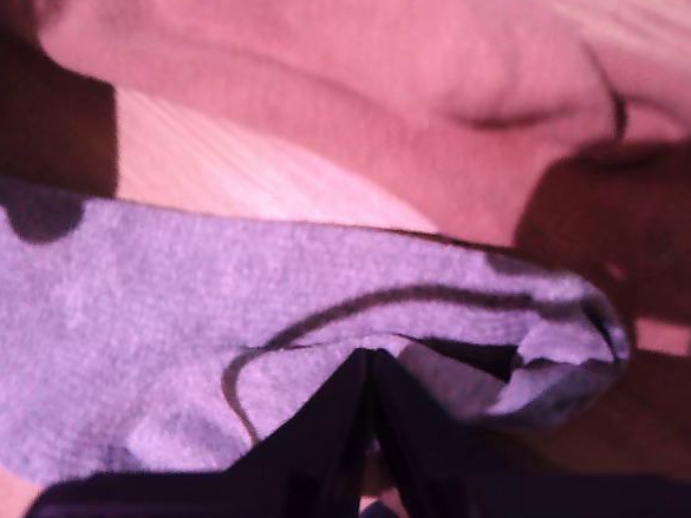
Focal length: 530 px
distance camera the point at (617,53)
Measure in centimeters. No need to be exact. 12cm from the camera.
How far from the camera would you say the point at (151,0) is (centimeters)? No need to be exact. 15cm.
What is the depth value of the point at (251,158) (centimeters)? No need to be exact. About 15cm.
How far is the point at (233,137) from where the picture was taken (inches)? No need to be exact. Roughly 6in from the viewpoint.
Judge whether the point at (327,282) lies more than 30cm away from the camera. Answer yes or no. No.
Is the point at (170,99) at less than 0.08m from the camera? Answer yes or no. No.
